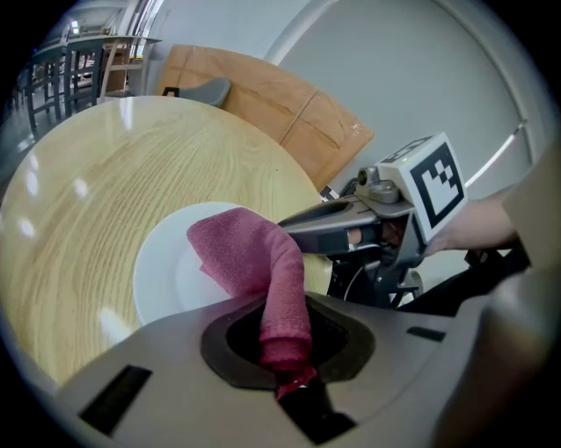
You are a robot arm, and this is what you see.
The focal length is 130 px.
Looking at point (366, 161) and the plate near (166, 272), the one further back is point (366, 161).
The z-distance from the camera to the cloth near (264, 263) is 12 cm.
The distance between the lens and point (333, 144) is 69 cm.
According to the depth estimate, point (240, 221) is 13 cm from the camera.
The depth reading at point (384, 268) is 11 cm.
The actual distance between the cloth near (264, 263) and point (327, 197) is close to 110 cm.
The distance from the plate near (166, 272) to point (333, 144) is 90 cm.
